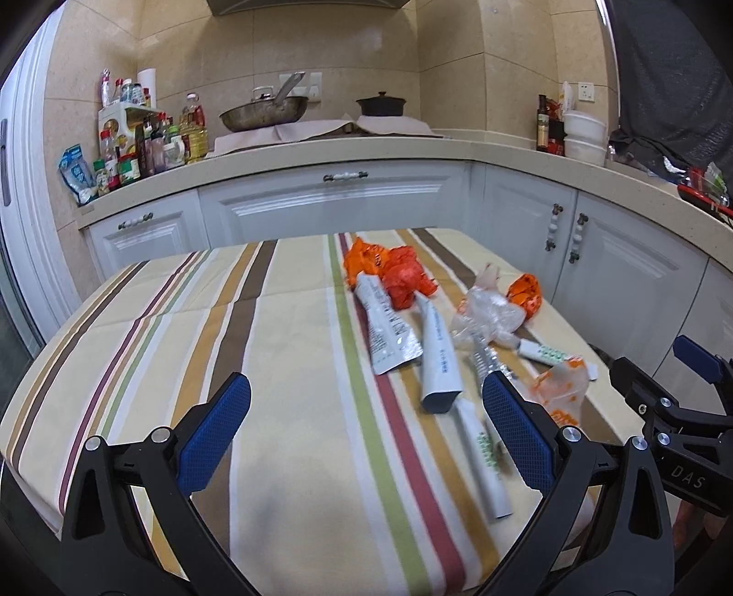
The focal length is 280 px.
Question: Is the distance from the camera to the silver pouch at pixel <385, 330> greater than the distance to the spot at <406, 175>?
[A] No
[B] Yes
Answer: [A] No

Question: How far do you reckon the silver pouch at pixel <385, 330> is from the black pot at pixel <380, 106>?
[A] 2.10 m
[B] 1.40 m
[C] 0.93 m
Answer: [C] 0.93 m

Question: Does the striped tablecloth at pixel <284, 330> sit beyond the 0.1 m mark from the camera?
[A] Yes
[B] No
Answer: [A] Yes

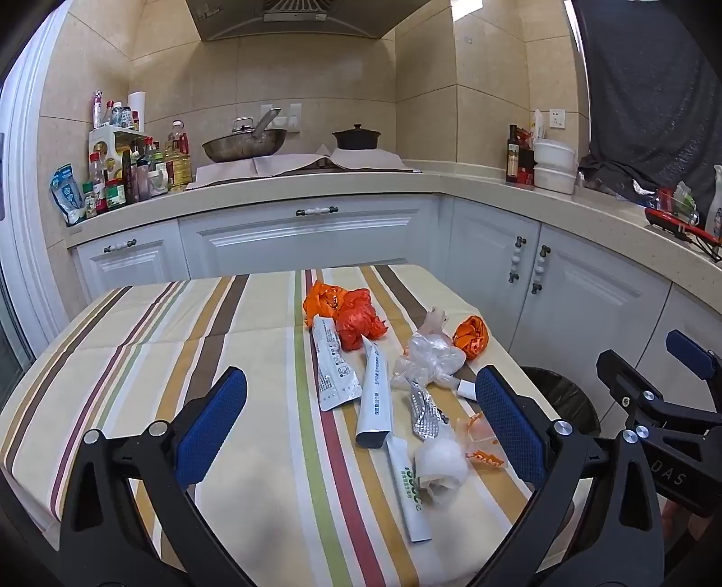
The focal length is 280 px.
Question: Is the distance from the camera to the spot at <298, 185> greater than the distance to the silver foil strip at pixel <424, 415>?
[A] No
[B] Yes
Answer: [B] Yes

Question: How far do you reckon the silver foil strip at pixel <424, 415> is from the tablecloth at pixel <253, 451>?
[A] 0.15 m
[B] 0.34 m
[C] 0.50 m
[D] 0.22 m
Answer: [A] 0.15 m

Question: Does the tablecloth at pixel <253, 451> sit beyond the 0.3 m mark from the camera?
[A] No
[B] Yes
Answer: [A] No

